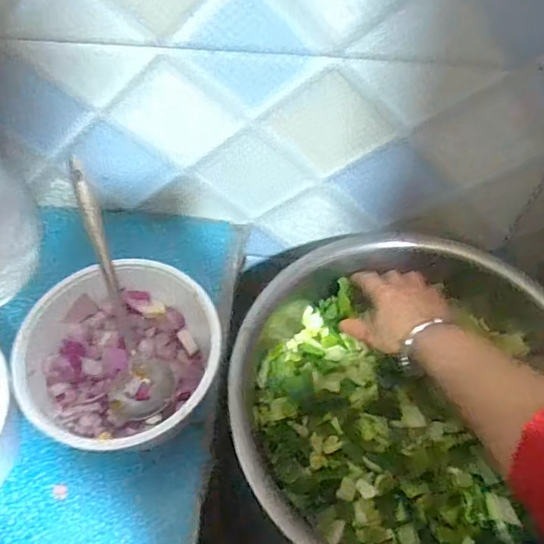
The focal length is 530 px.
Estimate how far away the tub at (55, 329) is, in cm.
48.1
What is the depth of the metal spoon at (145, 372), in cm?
48.2
